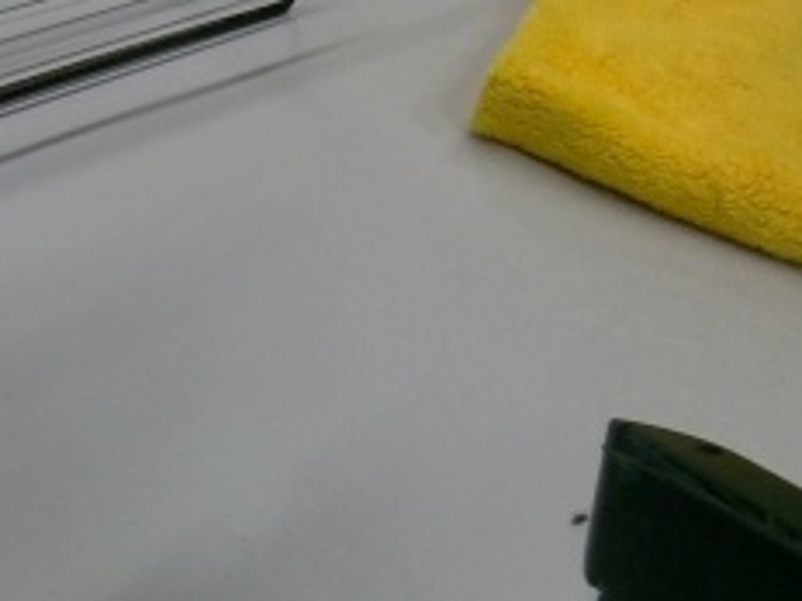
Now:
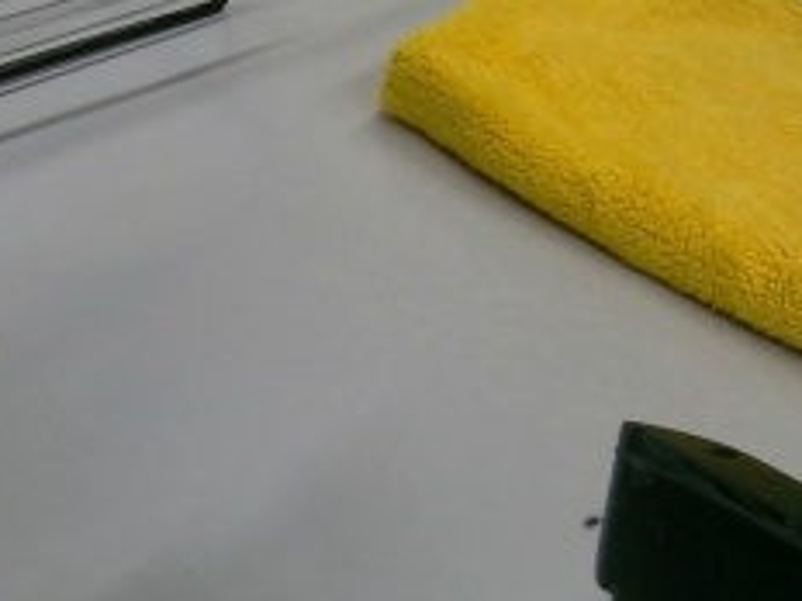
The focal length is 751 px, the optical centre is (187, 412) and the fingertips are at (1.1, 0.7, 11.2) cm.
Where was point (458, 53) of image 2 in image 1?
[548, 68]
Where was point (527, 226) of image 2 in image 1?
[645, 226]
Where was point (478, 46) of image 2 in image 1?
[558, 57]
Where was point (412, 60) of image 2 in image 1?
[511, 83]
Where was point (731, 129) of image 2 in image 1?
out of view
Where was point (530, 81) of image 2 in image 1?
[614, 83]
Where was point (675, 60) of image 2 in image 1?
[729, 41]
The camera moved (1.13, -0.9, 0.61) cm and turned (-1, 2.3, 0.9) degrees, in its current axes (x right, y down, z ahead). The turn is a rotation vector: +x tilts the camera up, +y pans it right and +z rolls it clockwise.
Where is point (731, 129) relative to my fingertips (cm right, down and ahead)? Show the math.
Match in image 1: out of view, so can't triangulate
Depth by eye ≈ 21.3 cm
Right of the camera ≈ 15.6 cm
Down from the camera ≈ -8.2 cm
From the fingertips = (right, down, depth) - fingertips = (15.6, -8.2, 21.3) - (1.1, 0.7, 11.2) = (14.5, -8.9, 10.1) cm
Between the fingers? no
